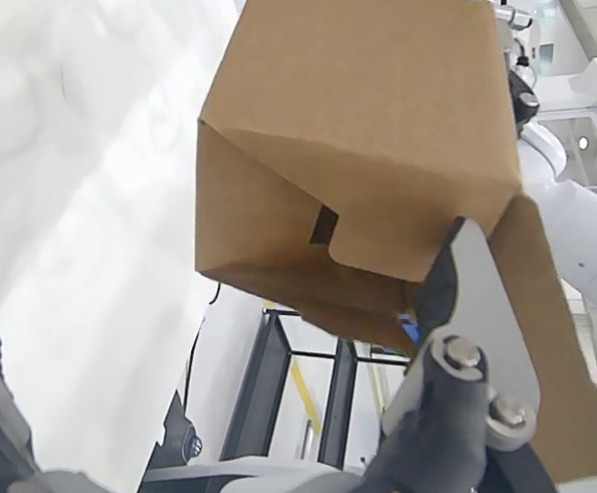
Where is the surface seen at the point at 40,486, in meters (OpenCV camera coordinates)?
(-0.031, 0.030, 0.057)

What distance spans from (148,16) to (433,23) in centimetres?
31.6

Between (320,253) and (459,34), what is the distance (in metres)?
0.08

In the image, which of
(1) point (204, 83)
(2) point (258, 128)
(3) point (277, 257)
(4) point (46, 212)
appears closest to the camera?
(2) point (258, 128)

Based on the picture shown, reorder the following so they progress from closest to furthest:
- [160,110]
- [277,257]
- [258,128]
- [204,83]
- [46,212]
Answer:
[258,128] → [277,257] → [46,212] → [160,110] → [204,83]

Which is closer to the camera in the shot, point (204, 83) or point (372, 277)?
point (372, 277)

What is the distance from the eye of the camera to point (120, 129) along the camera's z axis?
0.35 m

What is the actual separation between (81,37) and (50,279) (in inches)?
6.59

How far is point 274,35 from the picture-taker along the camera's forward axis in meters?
0.14

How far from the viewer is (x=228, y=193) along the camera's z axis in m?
0.15

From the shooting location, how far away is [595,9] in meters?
5.94

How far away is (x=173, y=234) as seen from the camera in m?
0.45

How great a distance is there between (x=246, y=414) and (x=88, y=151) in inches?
77.95

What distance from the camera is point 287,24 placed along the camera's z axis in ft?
0.46

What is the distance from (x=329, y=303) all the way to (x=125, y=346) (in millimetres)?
258

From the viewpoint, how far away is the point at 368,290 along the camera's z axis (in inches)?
7.17

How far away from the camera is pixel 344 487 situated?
0.215ft

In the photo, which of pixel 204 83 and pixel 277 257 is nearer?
pixel 277 257

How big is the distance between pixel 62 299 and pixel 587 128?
6682mm

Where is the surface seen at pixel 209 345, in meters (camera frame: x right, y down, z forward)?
(-0.345, 0.386, 1.889)

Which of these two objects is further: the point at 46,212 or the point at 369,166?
the point at 46,212

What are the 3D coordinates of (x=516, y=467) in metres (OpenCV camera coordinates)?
(0.035, 0.036, 0.087)

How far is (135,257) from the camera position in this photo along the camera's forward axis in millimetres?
386
